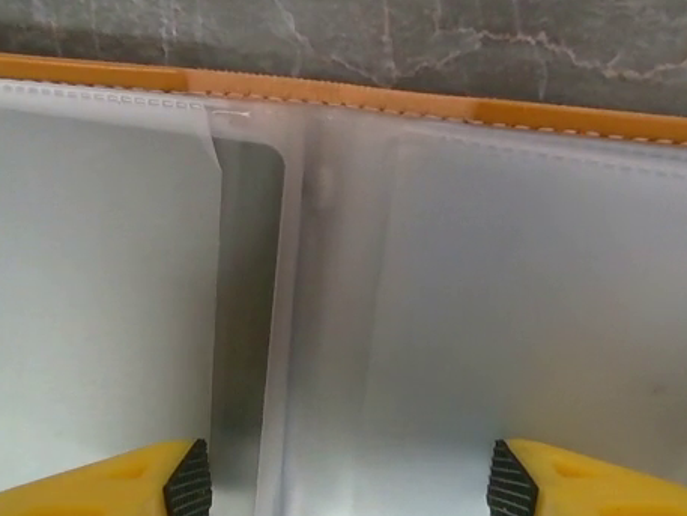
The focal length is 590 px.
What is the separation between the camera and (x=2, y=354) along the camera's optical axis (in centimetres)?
10.8

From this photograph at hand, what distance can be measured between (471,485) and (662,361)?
0.036 m

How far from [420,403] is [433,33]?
0.057 metres

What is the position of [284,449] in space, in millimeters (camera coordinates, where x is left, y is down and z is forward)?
(10, 33, 102)

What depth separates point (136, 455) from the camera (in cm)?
8.3

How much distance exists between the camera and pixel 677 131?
0.258 feet

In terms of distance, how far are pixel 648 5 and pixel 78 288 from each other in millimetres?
97

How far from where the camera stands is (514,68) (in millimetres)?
82

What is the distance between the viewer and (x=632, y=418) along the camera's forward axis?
9.0 cm

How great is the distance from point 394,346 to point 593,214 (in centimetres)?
3.5

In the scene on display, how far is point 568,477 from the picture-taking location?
0.251 feet

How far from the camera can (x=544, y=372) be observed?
9.0 cm

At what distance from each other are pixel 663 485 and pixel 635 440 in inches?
0.73

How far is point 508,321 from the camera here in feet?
0.290

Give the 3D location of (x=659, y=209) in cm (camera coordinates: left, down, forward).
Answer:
(-4.4, -0.7, 8.1)

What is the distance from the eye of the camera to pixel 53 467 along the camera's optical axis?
0.113m

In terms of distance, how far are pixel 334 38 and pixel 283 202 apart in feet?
0.084

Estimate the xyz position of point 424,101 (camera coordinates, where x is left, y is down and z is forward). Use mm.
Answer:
(-12, -22, 83)
